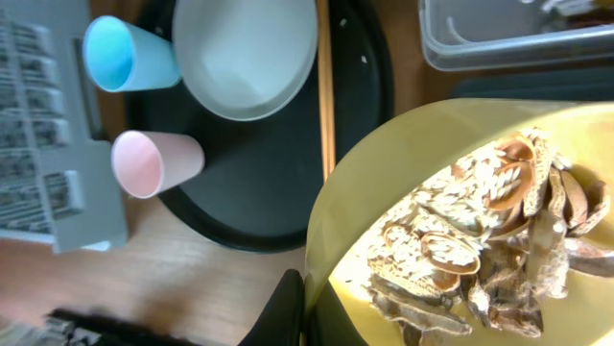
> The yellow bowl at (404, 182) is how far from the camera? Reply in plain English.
The depth is 7.0 centimeters.
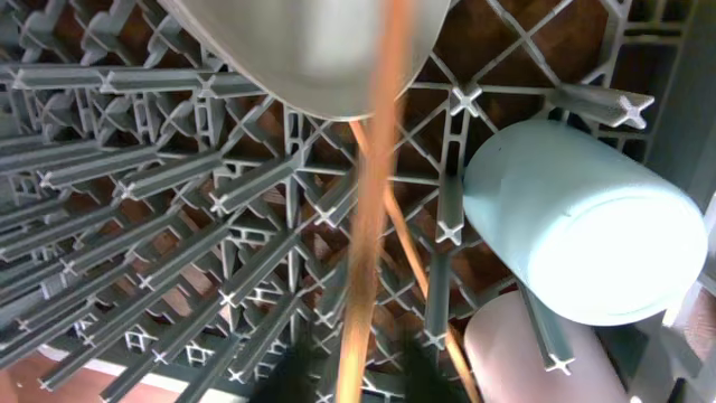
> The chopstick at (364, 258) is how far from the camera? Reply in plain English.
The depth is 9.6 centimeters.
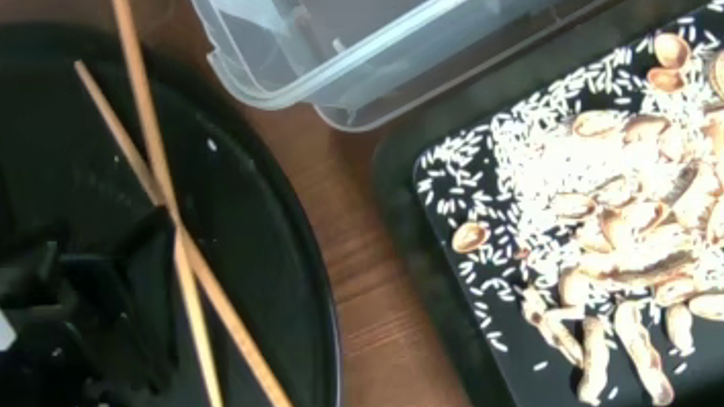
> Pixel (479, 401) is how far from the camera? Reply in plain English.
The depth is 30.1 centimeters.
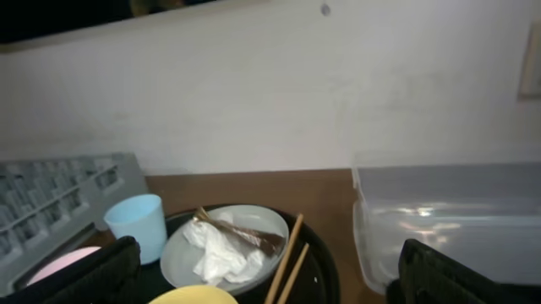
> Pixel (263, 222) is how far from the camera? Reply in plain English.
The depth is 45.1 centimeters.
